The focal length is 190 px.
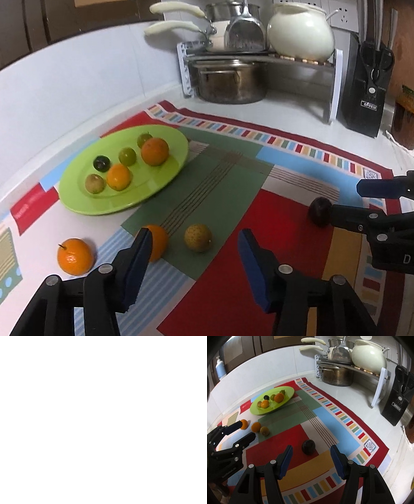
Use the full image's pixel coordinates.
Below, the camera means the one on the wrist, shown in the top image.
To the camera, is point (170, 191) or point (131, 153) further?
point (131, 153)

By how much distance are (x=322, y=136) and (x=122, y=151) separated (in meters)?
0.352

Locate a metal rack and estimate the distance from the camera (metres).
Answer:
(260, 58), 0.353 metres

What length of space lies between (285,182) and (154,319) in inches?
8.17

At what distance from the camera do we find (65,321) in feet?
0.127

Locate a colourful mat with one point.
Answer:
(260, 221)

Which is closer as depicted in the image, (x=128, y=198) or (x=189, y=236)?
(x=189, y=236)

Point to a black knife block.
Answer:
(367, 96)

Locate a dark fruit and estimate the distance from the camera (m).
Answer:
(319, 212), 0.164 m

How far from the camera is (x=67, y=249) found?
133 mm

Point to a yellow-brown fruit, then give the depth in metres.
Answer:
(198, 238), 0.153 metres

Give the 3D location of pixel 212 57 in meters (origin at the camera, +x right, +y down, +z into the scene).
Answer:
(0.015, -0.262, 0.403)

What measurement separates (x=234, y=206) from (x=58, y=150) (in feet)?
1.080

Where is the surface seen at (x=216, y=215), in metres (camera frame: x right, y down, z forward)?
(0.010, 0.050, 0.199)

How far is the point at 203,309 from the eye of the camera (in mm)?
122

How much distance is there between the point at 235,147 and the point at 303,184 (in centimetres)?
12.0

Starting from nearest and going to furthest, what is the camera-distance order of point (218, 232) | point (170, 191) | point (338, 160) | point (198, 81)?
point (218, 232) → point (170, 191) → point (338, 160) → point (198, 81)

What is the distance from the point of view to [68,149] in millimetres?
300

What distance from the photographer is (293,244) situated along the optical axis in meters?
0.162

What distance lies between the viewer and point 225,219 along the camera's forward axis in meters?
0.194

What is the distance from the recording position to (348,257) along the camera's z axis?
0.137 m

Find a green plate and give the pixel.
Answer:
[166, 137]

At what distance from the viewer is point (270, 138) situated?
31.6 cm
